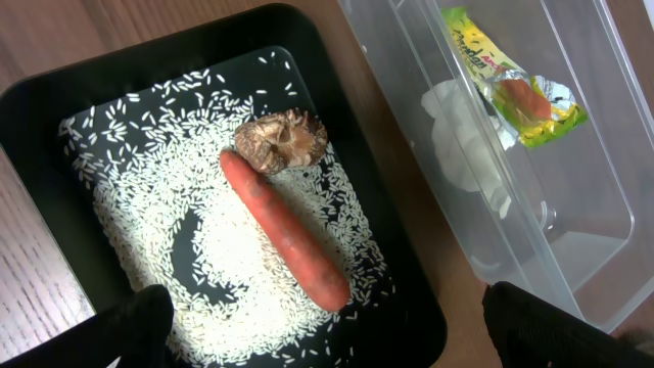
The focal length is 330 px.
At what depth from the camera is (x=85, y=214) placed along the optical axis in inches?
8.13

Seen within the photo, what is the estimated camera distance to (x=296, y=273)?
0.744 ft

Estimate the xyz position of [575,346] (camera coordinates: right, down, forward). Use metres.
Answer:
(0.047, 0.031, 0.063)

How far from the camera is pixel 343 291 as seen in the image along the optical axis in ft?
0.75

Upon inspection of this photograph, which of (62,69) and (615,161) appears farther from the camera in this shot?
(615,161)

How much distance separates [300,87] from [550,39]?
0.636ft

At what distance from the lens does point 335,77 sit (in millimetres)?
223

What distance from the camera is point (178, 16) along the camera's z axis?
233mm

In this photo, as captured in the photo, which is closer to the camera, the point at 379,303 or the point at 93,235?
the point at 93,235

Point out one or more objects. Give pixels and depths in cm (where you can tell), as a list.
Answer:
- clear tub (599, 221)
- orange carrot (284, 230): 22.2 cm
- black tray (61, 92): 19.0 cm
- green-yellow wrapper (516, 87): 23.7 cm

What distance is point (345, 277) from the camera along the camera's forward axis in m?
0.26

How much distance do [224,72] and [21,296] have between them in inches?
7.53

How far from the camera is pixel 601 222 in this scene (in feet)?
0.92

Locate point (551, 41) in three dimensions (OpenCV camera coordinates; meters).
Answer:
(0.170, -0.110, 0.251)

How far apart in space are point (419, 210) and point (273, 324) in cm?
14.9

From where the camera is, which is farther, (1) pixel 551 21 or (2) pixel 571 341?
(1) pixel 551 21

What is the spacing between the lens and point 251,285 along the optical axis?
23.8 centimetres

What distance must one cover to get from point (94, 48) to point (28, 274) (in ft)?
0.49
